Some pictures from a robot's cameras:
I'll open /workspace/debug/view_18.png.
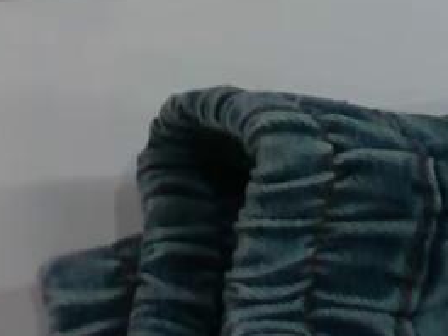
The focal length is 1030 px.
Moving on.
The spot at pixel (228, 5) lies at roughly 0.343 meters from the camera.
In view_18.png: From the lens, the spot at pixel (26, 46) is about 0.324 meters away.
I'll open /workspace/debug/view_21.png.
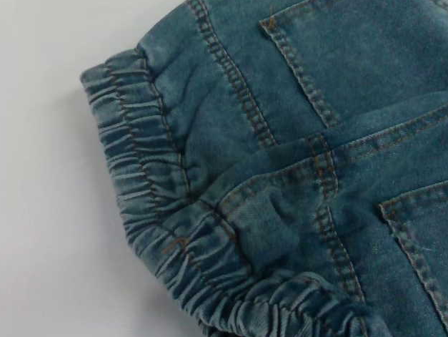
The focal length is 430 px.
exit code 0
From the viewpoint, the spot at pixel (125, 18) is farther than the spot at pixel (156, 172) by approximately 0.049 meters.
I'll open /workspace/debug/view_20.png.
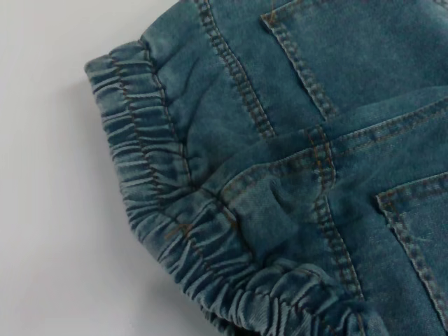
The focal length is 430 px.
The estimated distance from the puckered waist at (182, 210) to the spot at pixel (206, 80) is 0.090 meters.
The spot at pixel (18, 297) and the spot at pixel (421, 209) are 0.239 meters apart.
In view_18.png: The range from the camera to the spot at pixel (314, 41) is 0.340 meters.
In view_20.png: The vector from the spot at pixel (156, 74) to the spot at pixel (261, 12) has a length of 0.089 meters.
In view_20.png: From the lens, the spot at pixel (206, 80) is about 0.283 meters away.
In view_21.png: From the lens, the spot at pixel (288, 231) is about 0.248 meters away.
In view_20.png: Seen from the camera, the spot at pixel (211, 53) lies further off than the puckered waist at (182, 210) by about 0.038 meters.
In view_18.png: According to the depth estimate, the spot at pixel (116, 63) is 0.325 meters from the camera.
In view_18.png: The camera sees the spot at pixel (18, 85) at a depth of 0.315 meters.
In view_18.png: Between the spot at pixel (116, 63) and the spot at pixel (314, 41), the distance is 0.066 meters.
